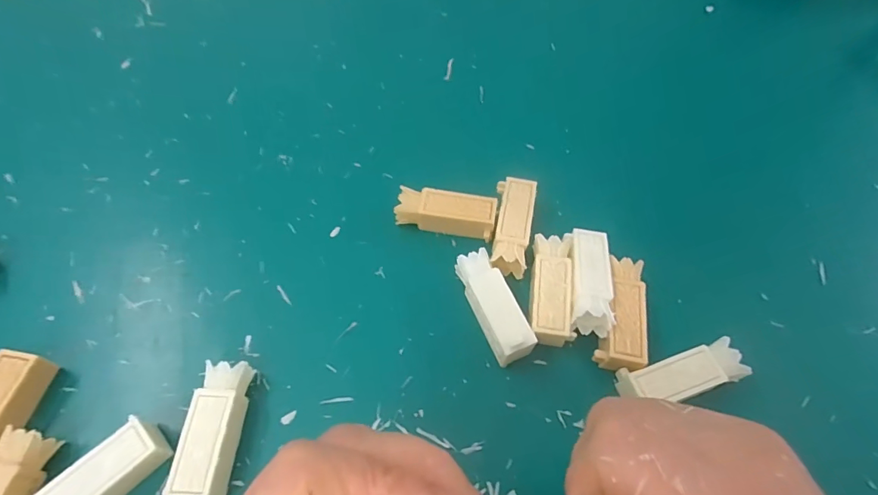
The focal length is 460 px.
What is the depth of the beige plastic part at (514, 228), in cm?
28.2
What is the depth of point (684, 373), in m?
0.224
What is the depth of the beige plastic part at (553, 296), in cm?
25.9
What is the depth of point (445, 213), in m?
0.275
